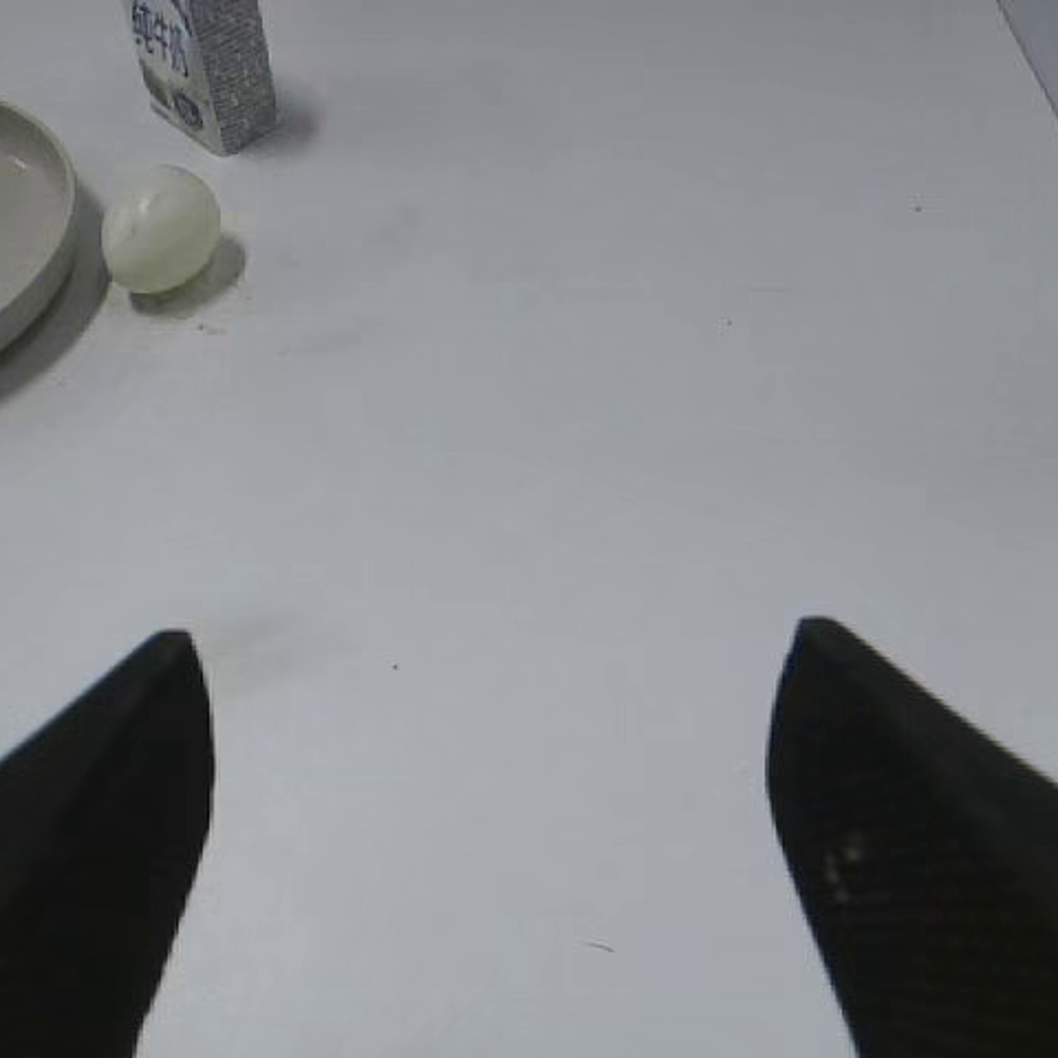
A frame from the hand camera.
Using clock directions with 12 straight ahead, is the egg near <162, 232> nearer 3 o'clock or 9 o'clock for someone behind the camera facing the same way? 9 o'clock
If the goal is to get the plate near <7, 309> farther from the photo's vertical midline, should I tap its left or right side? right
